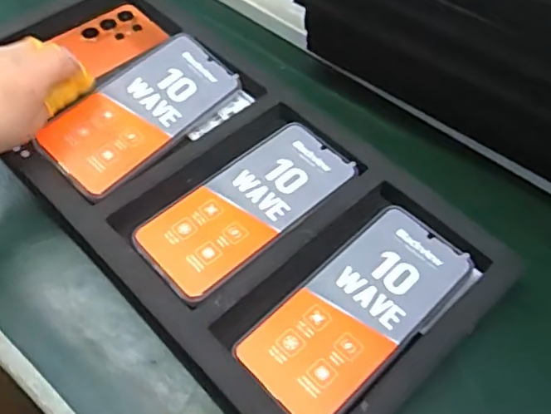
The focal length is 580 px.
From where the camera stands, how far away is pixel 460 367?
39.4cm

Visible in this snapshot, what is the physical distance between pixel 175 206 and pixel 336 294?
14.0cm

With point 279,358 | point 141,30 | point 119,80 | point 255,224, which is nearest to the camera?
point 279,358

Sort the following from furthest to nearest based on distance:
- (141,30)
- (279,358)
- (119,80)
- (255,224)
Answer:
(141,30) → (119,80) → (255,224) → (279,358)

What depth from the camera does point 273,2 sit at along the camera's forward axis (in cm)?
59.4

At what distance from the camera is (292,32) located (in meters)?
0.582

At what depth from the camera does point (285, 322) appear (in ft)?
1.276

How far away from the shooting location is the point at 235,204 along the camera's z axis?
1.456ft

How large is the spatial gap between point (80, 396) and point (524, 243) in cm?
34.5

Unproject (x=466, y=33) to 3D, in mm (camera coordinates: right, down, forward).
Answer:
(135, -122, 409)

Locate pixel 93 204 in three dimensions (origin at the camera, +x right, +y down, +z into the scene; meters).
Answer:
(-0.138, -0.002, 0.438)

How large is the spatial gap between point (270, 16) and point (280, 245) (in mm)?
280

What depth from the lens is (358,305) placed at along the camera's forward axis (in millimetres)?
396

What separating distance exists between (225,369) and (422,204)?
19.5cm

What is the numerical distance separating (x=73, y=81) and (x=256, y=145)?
5.97 inches

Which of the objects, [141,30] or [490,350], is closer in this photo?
[490,350]

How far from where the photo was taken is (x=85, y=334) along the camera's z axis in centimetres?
40.0

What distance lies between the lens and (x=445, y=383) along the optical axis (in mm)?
386

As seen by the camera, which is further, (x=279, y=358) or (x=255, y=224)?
(x=255, y=224)

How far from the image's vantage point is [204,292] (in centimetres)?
40.2

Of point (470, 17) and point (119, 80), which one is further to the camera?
point (119, 80)

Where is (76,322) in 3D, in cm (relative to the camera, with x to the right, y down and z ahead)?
(-13.9, 8.1, 40.5)

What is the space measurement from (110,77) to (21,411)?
0.372 metres
